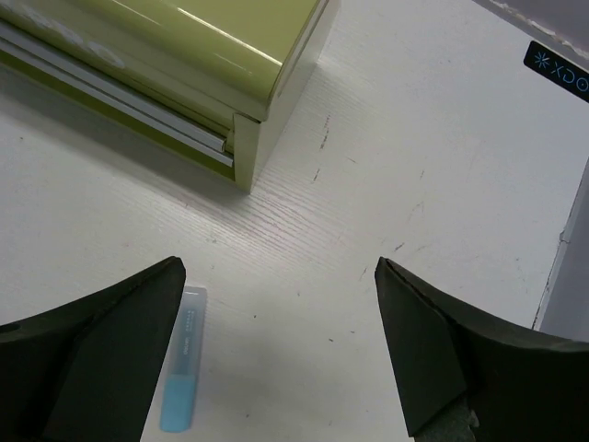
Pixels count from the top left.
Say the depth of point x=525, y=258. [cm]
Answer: ~37.3 cm
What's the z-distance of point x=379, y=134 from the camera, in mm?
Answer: ~361 mm
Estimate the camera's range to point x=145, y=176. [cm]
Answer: ~32.3 cm
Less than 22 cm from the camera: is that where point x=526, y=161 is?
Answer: no
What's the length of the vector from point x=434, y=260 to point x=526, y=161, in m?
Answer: ~0.154 m
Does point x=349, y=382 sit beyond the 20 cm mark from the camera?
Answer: yes
